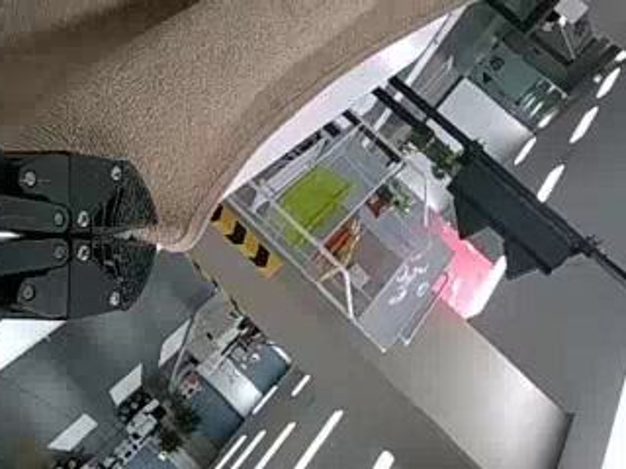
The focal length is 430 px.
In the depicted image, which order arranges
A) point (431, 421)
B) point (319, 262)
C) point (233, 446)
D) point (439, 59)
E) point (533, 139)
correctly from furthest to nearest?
point (233, 446) → point (533, 139) → point (439, 59) → point (431, 421) → point (319, 262)

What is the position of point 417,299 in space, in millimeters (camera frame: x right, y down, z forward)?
(500, 315, 2057)

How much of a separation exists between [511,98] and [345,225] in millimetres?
10916

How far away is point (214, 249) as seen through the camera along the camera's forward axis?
271.2 centimetres

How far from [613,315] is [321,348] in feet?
7.202

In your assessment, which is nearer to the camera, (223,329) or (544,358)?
(544,358)

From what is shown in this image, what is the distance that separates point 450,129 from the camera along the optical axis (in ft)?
7.445

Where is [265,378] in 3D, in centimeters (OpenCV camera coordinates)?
(-134.6, 399.5, 1176.0)

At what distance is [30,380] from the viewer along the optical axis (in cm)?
303.1

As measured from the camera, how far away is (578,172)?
6.328 metres

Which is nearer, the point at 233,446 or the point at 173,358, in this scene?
the point at 173,358

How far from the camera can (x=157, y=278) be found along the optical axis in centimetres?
370.4

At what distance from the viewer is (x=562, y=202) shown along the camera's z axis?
5.948 meters

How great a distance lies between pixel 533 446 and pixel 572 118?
327.60 inches

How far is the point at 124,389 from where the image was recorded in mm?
6404

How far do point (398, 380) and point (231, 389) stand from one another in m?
10.627

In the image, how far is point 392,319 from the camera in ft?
6.477
